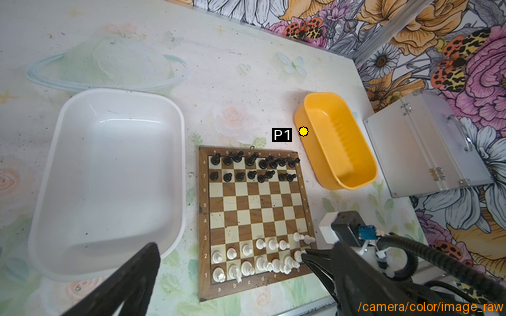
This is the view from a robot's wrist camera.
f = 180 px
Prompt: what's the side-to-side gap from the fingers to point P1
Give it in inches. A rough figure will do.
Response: 6 inches to the right

